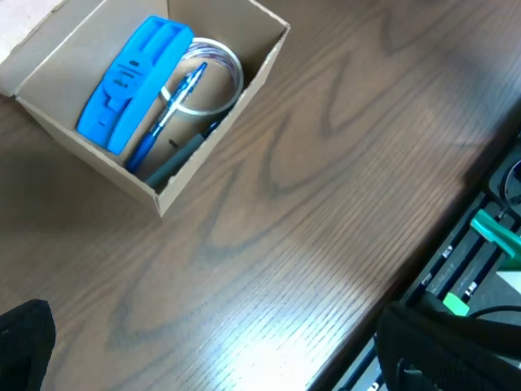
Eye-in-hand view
- With x growing to the right, is centre_x minus the blue eraser's x greater than zero?
= yes
- Which direction, right or left, do you sweep the blue eraser to get it closer to the gripper, as the camera sees it?
= right
